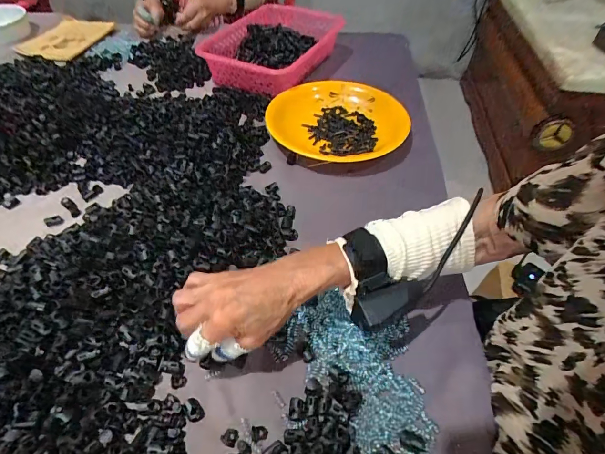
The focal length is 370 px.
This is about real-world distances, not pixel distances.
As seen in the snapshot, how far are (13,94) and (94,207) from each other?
28.0 cm

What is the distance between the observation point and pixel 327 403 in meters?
0.357

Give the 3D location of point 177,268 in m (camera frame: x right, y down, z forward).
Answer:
(-0.145, 0.048, 0.425)

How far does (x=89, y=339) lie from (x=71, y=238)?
13.6cm

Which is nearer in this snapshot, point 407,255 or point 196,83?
point 407,255

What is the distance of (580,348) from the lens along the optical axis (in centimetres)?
28.7

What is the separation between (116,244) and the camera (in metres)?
0.432

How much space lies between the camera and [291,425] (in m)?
0.351

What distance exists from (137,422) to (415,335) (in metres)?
0.299

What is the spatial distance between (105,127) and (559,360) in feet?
2.300

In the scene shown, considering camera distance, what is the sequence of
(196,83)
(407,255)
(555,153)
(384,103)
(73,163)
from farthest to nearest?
(555,153) > (196,83) > (384,103) > (73,163) > (407,255)

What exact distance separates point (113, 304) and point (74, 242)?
99 mm

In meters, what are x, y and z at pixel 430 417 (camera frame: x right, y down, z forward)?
(0.123, 0.184, 0.355)

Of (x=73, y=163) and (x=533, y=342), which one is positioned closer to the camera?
(x=533, y=342)

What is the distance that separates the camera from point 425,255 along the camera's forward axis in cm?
36.8

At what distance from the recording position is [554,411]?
0.307m

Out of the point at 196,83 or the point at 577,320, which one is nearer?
the point at 577,320

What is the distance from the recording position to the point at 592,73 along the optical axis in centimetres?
97.7

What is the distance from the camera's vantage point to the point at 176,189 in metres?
0.525

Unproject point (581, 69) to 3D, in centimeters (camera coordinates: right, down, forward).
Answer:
(77.3, -43.5, 101.8)

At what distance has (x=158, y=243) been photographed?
43.5 cm

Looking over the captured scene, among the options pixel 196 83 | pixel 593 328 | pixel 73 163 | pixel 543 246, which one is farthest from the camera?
pixel 196 83

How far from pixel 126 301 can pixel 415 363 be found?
32.4cm
